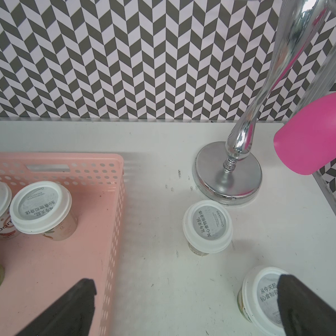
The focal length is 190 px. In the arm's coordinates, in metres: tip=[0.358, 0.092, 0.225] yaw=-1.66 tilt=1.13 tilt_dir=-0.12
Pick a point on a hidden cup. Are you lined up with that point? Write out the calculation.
Hidden cup: pixel (259, 290)
Where the gripper would land, going straight down: (166, 315)
Gap right in the image: about 0.113 m
Gap up in the image: about 0.020 m
Image right, in the arm's axes = (cos(yaw), sin(yaw)) = (cos(-1.66), sin(-1.66)) = (-0.089, -0.996)
Image up, in the arm's axes = (-sin(yaw), cos(yaw)) = (0.996, -0.089)
Move = gap right * image right + gap up * image up = 0.113 * (-0.089, -0.996) + 0.020 * (0.996, -0.089) = (0.010, -0.114) m
New position = tip + move = (0.358, 0.092) + (0.010, -0.114) = (0.368, -0.022) m
Length of the move = sqrt(0.010^2 + (-0.114)^2) = 0.114 m
Lined up (within 0.02 m)? 0.114 >= 0.02, so no
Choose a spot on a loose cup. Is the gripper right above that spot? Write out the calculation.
Loose cup: pixel (207, 225)
Where the gripper would land, going straight down: (166, 315)
Gap right in the image: about 0.055 m
Gap up in the image: about 0.096 m
Image right, in the arm's axes = (cos(yaw), sin(yaw)) = (cos(-1.66), sin(-1.66)) = (-0.089, -0.996)
Image up, in the arm's axes = (-sin(yaw), cos(yaw)) = (0.996, -0.089)
Move = gap right * image right + gap up * image up = 0.055 * (-0.089, -0.996) + 0.096 * (0.996, -0.089) = (0.091, -0.063) m
New position = tip + move = (0.358, 0.092) + (0.091, -0.063) = (0.449, 0.029) m
Length of the move = sqrt(0.091^2 + (-0.063)^2) = 0.111 m
Lined up (within 0.02 m)? 0.111 >= 0.02, so no
